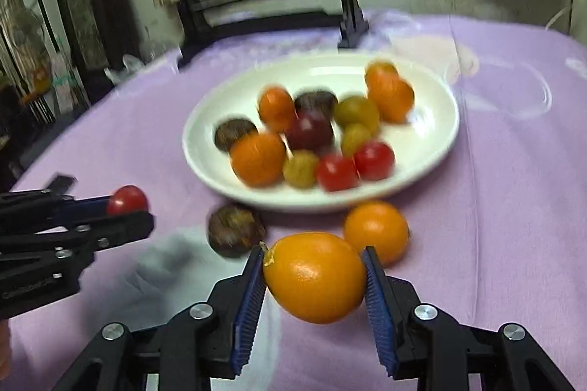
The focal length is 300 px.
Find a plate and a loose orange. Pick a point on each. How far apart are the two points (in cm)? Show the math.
Plate: pixel (431, 117), depth ~ 26.5 cm
Loose orange: pixel (378, 228), depth ~ 16.7 cm
Gap across the image ~ 11.2 cm
Depth gap = 26.5 - 16.7 = 9.8 cm
Distance = sqrt(gap across the image**2 + depth gap**2) = sqrt(11.2**2 + 9.8**2) = 14.9 cm
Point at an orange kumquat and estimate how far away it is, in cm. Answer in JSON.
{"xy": [315, 278], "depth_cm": 9.8}
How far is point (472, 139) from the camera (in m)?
0.243
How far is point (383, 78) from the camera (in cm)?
26.7
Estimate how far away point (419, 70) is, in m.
0.303
